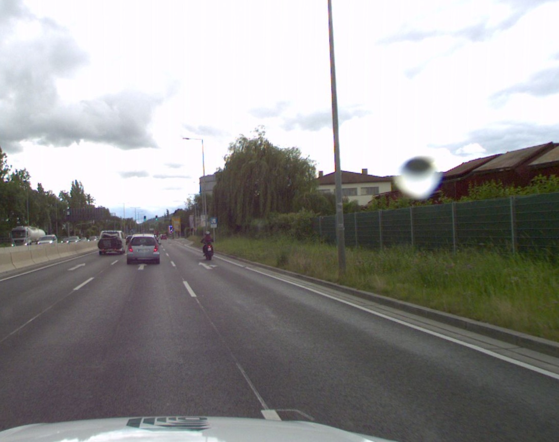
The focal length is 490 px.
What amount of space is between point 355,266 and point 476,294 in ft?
16.1

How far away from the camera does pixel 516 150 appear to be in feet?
67.2

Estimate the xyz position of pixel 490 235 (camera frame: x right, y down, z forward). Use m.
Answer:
(5.41, 0.41, 15.16)

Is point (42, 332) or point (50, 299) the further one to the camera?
point (50, 299)

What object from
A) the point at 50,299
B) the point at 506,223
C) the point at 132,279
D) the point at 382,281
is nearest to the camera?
the point at 50,299

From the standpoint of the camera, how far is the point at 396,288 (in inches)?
465

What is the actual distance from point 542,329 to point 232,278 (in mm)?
11174

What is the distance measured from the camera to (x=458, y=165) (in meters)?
23.1

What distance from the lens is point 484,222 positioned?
15414mm

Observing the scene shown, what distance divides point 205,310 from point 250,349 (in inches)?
132

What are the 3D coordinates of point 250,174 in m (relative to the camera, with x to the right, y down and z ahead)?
(-3.45, -4.72, 51.55)

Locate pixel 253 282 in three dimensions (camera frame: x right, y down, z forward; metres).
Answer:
(-0.95, 1.92, 15.71)

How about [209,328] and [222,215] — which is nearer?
[209,328]

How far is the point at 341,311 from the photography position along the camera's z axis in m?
10.0

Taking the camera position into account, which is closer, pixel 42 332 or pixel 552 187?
pixel 42 332

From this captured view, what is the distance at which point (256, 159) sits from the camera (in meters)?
50.6

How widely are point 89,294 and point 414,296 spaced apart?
7582 millimetres

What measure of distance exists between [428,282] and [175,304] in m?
5.67

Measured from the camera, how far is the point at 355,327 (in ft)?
27.2

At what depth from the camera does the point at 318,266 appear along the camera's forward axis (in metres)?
16.9

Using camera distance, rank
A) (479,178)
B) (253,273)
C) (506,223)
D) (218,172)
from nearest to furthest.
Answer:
(506,223) → (253,273) → (479,178) → (218,172)

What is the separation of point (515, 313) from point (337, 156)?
7.64m

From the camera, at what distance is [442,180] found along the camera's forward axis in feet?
75.2
